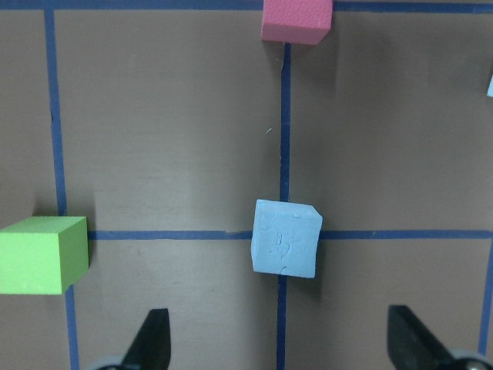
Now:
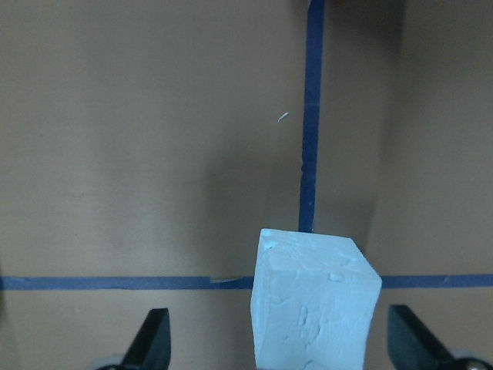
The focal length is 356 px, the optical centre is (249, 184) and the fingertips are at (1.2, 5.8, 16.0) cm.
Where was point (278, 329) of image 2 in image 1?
[265, 246]
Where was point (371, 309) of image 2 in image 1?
[317, 235]
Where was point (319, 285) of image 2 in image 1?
[287, 220]
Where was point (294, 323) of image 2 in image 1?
[275, 242]
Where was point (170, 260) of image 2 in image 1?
[201, 220]
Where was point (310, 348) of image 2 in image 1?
[284, 258]
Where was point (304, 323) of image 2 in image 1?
[280, 243]
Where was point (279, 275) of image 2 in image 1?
[265, 214]
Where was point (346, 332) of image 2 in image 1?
[304, 249]
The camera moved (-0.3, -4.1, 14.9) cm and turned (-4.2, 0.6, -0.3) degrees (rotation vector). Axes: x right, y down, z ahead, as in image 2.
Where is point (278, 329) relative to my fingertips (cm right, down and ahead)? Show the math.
Match in image 1: (265, 246)
Lens distortion: small
With the camera's turn undone = (265, 246) rotated by (4.2, -0.6, 0.3) degrees = (261, 219)
Disparity in y = 219 - 329 = -110 px
Pixels from centre = 219 - 184 = 35 px
Depth = (focal length · move down - pixels from centre · move ahead) / disparity = (356 · (-4.1) - 35 · 14.9) / (-110) = (-1459.6 - 521.5) / (-110) = -1981.1 / (-110) = 18.0 cm
Right of the camera = (x - centre x) · depth / focal length = (278 - 249) · 18.0 / 356 = 1.5 cm
Down from the camera = (y - centre y) · depth / focal length = (329 - 184) · 18.0 / 356 = 7.3 cm
From the fingertips = (right, down, depth) - fingertips = (1.5, 7.3, 18.0) - (1.2, 5.8, 16.0) = (0.3, 1.5, 2.0) cm
Between the fingers? no
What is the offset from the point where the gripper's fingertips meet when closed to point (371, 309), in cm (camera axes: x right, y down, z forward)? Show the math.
Match in image 1: (317, 235)
Lens distortion: small
With the camera's turn undone = (317, 235) rotated by (4.2, -0.6, 0.3) degrees = (312, 209)
Disparity in y = 209 - 309 = -100 px
Pixels from centre = 209 - 184 = 25 px
Depth = (focal length · move down - pixels from centre · move ahead) / disparity = (356 · (-4.1) - 25 · 14.9) / (-100) = (-1459.6 - 372.5) / (-100) = -1832.1 / (-100) = 18.3 cm
Right of the camera = (x - centre x) · depth / focal length = (371 - 249) · 18.3 / 356 = 6.3 cm
Down from the camera = (y - centre y) · depth / focal length = (309 - 184) · 18.3 / 356 = 6.4 cm
From the fingertips = (right, down, depth) - fingertips = (6.3, 6.4, 18.3) - (1.2, 5.8, 16.0) = (5.1, 0.6, 2.3) cm
Between the fingers? no
